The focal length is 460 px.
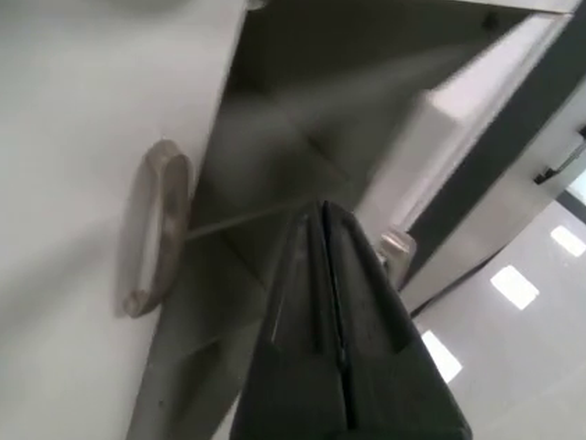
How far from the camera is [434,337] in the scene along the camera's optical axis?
1.173m

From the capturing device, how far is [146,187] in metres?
0.177

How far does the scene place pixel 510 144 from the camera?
0.510 m

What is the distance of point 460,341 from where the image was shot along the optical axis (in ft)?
3.972

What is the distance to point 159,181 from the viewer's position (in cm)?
17.0

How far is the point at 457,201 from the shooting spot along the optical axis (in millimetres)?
563

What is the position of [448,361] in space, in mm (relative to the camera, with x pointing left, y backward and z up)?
(-394, -1141, -358)

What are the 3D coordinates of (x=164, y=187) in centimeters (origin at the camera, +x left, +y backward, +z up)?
(4.8, -17.1, 1.2)

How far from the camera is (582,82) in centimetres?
46.4

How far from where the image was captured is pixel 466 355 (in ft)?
3.890

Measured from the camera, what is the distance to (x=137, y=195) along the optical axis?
0.177m
